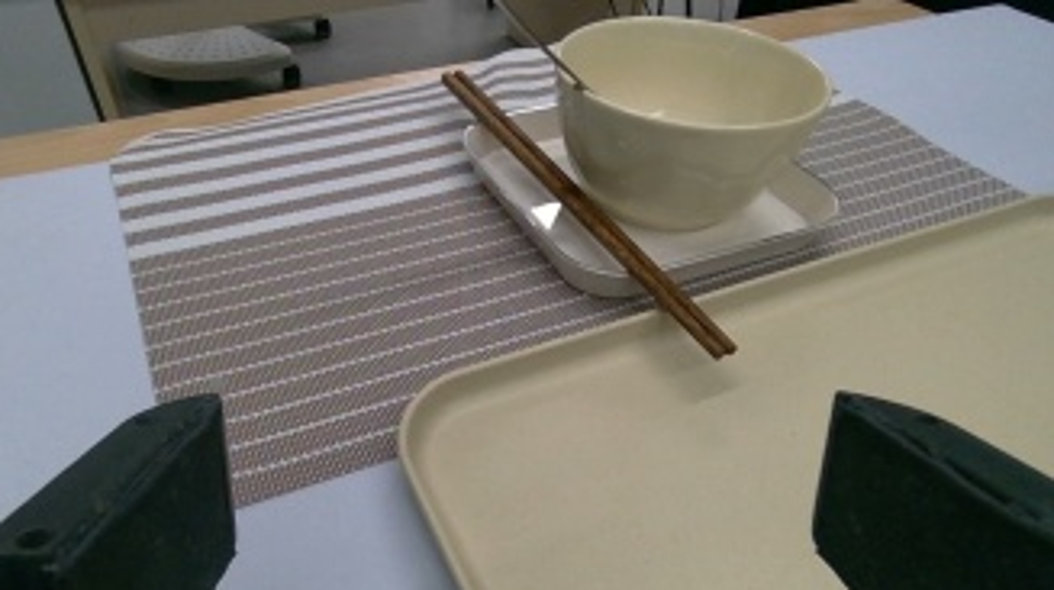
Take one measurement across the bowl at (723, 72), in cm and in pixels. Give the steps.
Actual size ≈ 10.1 cm
Edges: (562, 122), (813, 122)
Size in pixels = 813 - 562 = 251 px
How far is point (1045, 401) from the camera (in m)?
0.263
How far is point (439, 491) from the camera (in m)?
0.228
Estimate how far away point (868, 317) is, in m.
0.293
